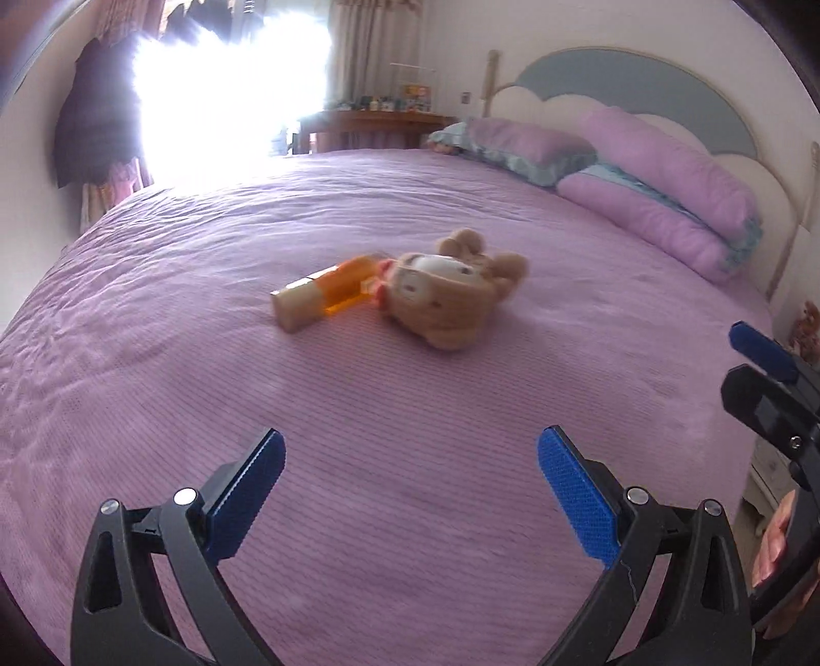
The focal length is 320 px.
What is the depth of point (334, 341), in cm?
23.2
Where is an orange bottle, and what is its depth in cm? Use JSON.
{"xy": [331, 290], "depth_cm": 24.9}
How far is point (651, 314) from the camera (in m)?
0.342
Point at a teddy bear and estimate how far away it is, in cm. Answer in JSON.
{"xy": [442, 297], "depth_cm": 21.3}
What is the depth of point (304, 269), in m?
0.315
